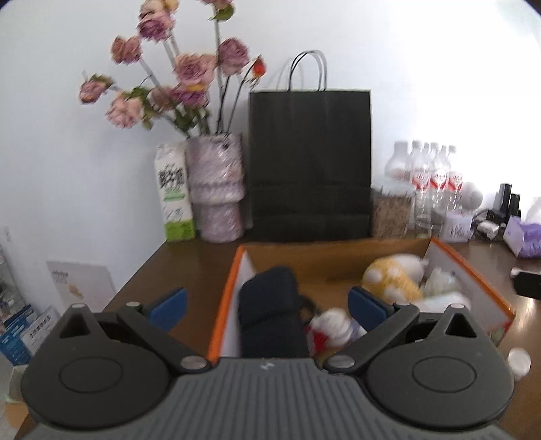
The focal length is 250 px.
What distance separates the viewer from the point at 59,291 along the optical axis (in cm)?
87.7

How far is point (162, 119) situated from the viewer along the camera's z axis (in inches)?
23.31

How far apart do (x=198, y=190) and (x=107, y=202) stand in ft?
1.312

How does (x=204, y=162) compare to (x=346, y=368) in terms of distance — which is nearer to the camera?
(x=346, y=368)

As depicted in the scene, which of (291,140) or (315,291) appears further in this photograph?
(291,140)

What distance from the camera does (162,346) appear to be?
65 millimetres

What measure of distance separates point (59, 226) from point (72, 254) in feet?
0.414

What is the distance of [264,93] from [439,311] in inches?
19.06

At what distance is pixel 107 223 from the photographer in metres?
0.721

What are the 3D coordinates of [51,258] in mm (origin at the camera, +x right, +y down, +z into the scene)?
(-970, 143, 814)

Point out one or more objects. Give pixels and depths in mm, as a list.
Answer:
- orange-edged box (224, 305): 253 mm

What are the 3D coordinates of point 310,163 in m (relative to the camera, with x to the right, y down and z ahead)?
(0.087, -0.129, 0.504)

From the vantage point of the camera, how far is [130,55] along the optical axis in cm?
36.0

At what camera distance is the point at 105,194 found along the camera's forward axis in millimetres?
683

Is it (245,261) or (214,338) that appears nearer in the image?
(214,338)

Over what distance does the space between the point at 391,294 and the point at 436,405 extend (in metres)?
0.280

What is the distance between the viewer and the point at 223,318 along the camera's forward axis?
0.235m

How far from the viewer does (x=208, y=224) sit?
57.4cm
